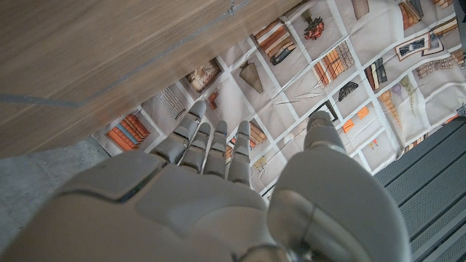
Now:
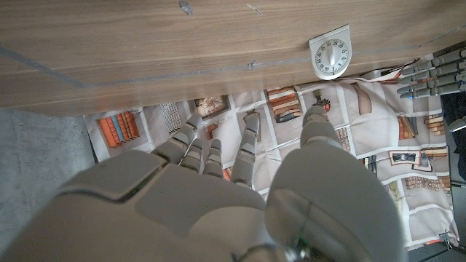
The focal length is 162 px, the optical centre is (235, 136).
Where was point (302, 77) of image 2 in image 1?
[286, 3]
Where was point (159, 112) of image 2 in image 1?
[157, 103]
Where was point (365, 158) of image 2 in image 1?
[372, 64]
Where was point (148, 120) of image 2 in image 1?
[151, 114]
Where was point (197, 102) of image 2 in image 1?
[189, 78]
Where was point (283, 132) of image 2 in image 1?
[283, 71]
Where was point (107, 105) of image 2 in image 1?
[108, 116]
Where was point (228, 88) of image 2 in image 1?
[214, 49]
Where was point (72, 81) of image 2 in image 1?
[69, 103]
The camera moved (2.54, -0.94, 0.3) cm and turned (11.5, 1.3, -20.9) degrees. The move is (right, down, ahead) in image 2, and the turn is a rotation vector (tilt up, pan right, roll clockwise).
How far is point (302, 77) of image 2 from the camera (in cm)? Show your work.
In image 1: (286, 3)
Lens distortion: small, but non-square pixels can throw off triangulation
Depth by eye: about 70.1 cm
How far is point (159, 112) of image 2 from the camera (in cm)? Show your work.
In image 1: (157, 103)
Lens distortion: small
Without the rotation = (157, 103) rotated by (-11.5, -1.3, 20.9) degrees = (166, 110)
Disparity in x = 166 - 159 = 7 px, too small to triangulate
Depth by eye: about 66.8 cm
